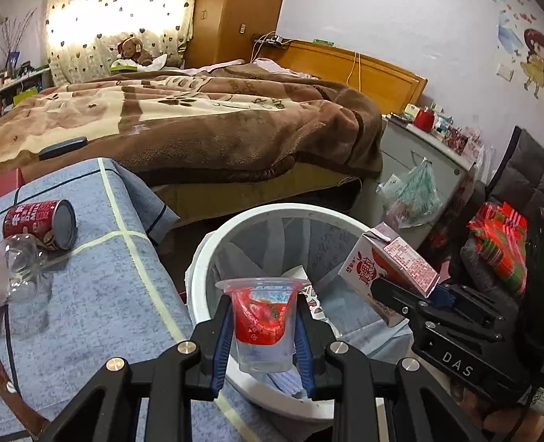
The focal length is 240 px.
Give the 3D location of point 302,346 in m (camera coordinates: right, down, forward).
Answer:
(0.012, 0.048, 0.084)

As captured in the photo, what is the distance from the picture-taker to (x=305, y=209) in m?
0.296

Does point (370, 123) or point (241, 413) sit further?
point (370, 123)

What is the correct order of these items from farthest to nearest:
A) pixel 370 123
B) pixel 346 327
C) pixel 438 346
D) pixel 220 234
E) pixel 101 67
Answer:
pixel 101 67 > pixel 370 123 > pixel 346 327 > pixel 220 234 > pixel 438 346

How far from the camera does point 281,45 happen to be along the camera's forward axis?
1520mm

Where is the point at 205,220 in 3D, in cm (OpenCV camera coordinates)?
(-19.8, -0.2, 71.0)

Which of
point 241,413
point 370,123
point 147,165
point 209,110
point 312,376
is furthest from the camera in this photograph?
point 370,123

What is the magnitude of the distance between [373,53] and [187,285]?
162.1cm

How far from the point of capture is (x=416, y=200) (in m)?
0.800

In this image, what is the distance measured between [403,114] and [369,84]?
0.403m

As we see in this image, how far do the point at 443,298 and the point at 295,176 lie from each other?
0.636 meters

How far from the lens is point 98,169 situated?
0.288 meters

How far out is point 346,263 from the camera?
18.6 cm

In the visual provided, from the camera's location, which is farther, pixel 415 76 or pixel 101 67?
pixel 101 67

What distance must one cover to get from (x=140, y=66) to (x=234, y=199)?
1.977 m

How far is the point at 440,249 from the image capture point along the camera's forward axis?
892 mm

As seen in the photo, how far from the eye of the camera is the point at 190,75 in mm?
1377

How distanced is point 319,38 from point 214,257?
1862mm

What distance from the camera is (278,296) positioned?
108mm

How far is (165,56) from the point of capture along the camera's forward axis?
5.721ft

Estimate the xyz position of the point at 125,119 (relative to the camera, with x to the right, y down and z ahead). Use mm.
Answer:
(-439, -321, 591)

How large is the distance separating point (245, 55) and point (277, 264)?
2013mm
